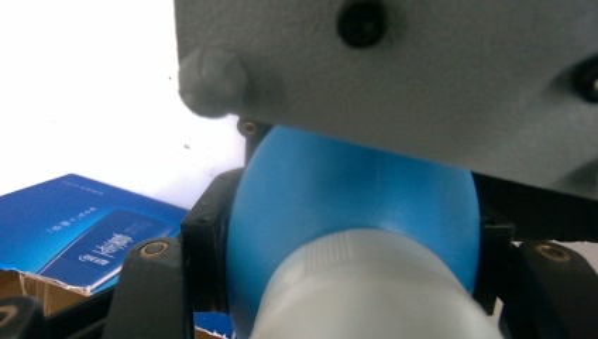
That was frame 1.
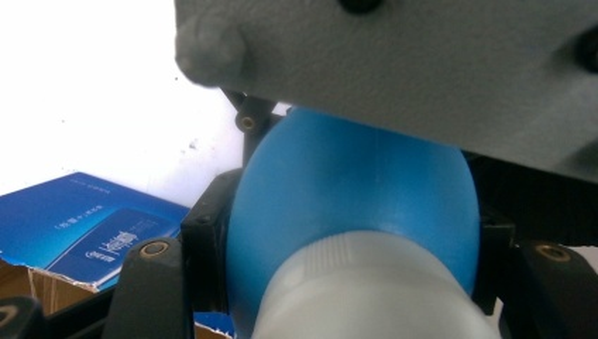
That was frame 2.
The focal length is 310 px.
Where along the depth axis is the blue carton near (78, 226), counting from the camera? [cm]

roughly 27.6 cm

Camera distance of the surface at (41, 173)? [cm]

roughly 37.6 cm

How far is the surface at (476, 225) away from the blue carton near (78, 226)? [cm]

roughly 31.9 cm

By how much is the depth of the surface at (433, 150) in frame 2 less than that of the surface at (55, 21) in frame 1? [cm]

25.0 cm

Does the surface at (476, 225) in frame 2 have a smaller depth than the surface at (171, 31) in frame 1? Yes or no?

yes

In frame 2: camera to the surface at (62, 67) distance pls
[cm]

roughly 34.0 cm

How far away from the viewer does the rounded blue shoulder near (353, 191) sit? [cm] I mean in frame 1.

roughly 6.7 cm

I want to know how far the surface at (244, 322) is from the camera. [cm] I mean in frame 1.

roughly 7.7 cm

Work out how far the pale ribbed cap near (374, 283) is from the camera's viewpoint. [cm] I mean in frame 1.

roughly 4.9 cm

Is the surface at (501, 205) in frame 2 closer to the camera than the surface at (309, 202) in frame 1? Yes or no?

no

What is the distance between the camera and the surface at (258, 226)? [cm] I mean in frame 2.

roughly 7.1 cm

